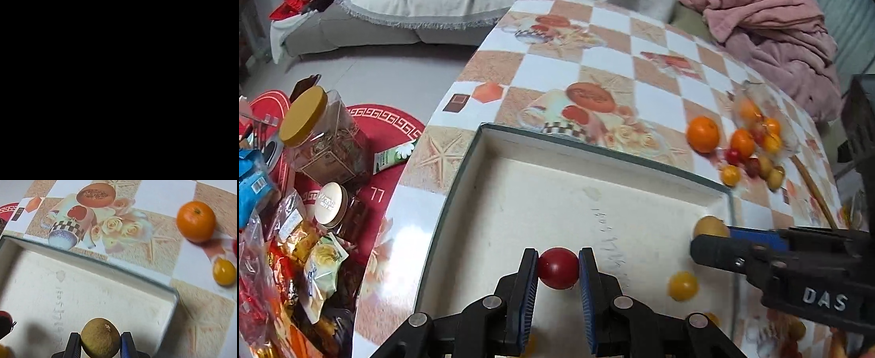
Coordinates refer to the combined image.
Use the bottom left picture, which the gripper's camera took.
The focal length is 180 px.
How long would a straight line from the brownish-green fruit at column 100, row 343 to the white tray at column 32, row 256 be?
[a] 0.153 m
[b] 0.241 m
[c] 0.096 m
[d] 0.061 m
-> [a]
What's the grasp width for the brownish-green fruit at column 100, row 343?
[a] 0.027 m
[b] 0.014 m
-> [a]
